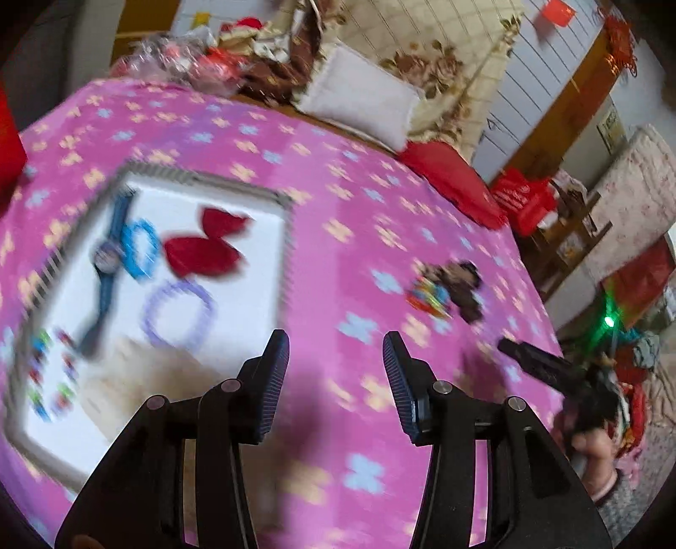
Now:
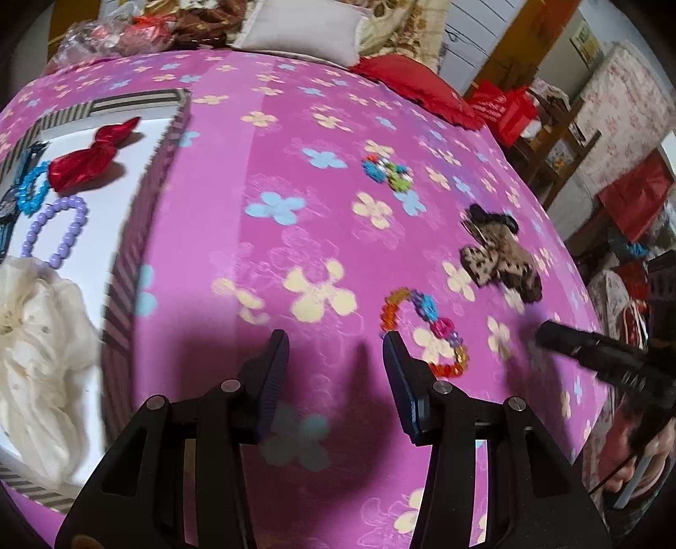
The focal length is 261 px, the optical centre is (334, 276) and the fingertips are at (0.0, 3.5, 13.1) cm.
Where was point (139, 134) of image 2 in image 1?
[244, 227]
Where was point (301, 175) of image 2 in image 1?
[371, 296]
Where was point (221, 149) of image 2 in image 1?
[316, 264]
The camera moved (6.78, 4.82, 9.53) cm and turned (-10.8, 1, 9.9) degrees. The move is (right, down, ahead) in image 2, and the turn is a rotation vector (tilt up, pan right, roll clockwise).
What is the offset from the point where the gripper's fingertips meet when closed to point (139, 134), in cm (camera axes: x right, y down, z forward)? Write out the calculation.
In image 1: (244, 227)
Lens distortion: too large to triangulate
Depth by eye ≈ 17.4 cm
Right of the camera ≈ -19.3 cm
Down from the camera ≈ -14.1 cm
Offset = (right, down, depth) - fingertips = (-19.3, -14.1, 17.4) - (0.0, 3.5, 13.1) = (-19.3, -17.6, 4.3) cm
Would closing now pinch that exact spot? no
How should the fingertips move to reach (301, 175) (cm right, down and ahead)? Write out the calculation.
In image 1: (371, 296)
Lens distortion: too large to triangulate
Depth by eye ≈ 21.3 cm
Right of the camera ≈ -2.9 cm
Down from the camera ≈ -8.8 cm
Offset = (right, down, depth) - fingertips = (-2.9, -8.8, 21.3) - (0.0, 3.5, 13.1) = (-2.9, -12.3, 8.2) cm
Would closing now pinch that exact spot? no
